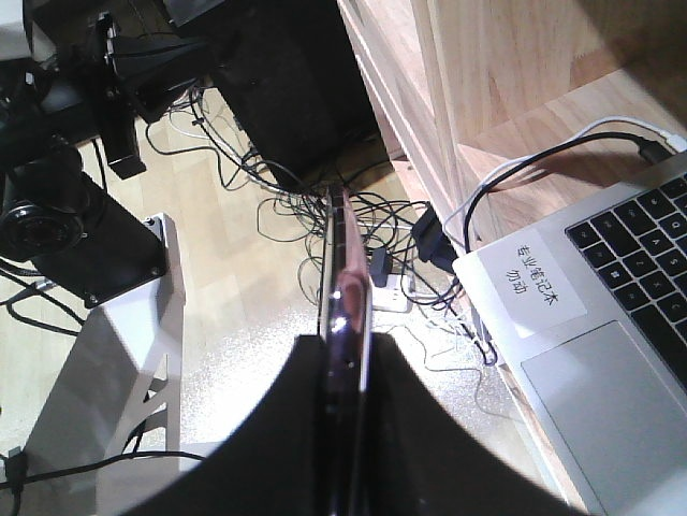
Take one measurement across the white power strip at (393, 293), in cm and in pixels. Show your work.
Actual size ≈ 9.1 cm
Endpoints: (393, 274), (393, 311)
Size in the image = 311 − 274 = 37 px
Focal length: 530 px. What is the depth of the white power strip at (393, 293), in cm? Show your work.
Depth = focal length × actual size / size in the image = 530 × 9.1 / 37 = 130.4 cm
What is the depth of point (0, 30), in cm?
32.8
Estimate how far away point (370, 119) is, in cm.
154.5
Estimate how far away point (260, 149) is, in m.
1.443
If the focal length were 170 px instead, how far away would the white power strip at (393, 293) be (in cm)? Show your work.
Depth = focal length × actual size / size in the image = 170 × 9.1 / 37 = 41.8 cm
